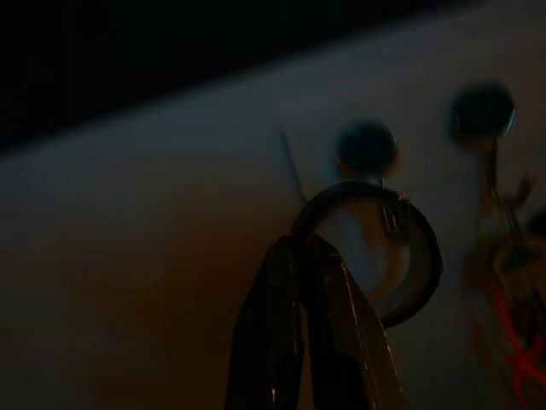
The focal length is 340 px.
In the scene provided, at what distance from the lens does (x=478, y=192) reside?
0.123 metres

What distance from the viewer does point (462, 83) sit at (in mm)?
118

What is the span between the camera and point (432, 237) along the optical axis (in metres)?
0.115

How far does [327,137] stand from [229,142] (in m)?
0.034

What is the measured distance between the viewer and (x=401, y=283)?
114 mm

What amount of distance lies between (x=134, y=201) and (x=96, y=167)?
0.061ft

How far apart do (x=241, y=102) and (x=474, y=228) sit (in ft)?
0.316

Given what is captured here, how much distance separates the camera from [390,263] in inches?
4.54

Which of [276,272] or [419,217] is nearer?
[276,272]

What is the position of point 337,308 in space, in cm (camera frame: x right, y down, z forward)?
(1.4, 2.3, 7.5)

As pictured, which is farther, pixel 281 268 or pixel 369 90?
pixel 369 90

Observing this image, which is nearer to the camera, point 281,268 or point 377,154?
point 281,268

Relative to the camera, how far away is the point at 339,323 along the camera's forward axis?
7.2 centimetres

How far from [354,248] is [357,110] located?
0.048 m

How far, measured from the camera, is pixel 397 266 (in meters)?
0.115

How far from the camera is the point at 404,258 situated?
11.3cm

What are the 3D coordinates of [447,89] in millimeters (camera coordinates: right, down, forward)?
(61, -41, 119)

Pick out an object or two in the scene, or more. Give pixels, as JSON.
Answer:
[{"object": "dark ring", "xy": [375, 248]}]
